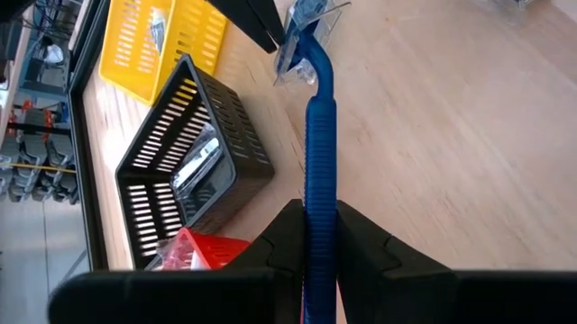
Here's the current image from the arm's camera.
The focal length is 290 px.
1. From where this photo was taken, how far away is the blue razor seen at (321, 143) in centimetres?
Approx. 9.5 cm.
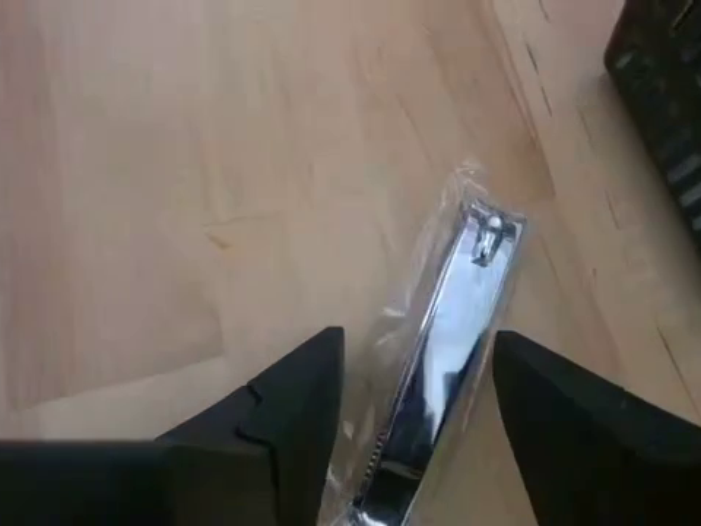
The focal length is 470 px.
2. From where this photo was taken, how far away is the spot at pixel (81, 100) in centimetres?
Approx. 12.4 cm.
